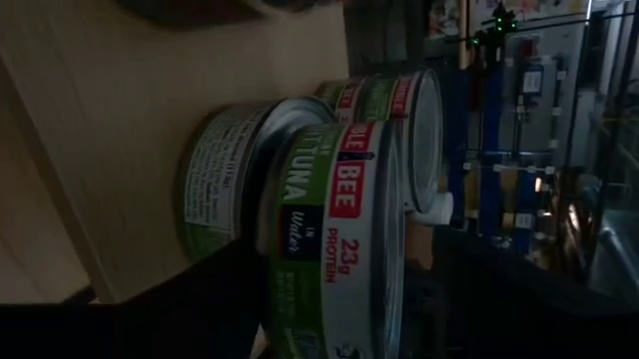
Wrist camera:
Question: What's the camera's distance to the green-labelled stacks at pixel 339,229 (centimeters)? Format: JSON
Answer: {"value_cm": 8.0}

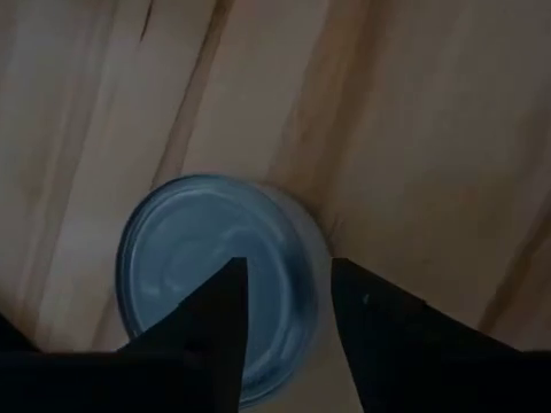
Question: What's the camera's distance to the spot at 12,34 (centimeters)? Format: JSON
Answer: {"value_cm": 22.6}

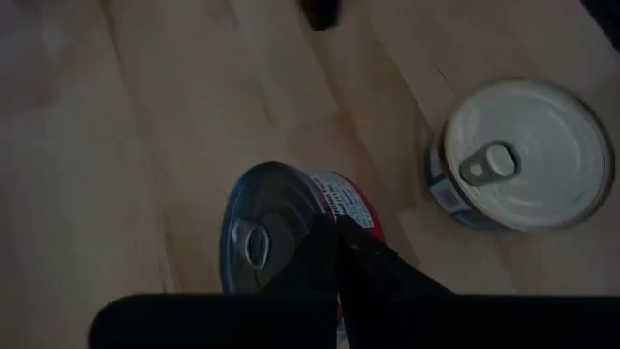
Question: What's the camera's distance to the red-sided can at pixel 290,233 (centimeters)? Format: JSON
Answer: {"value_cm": 11.8}

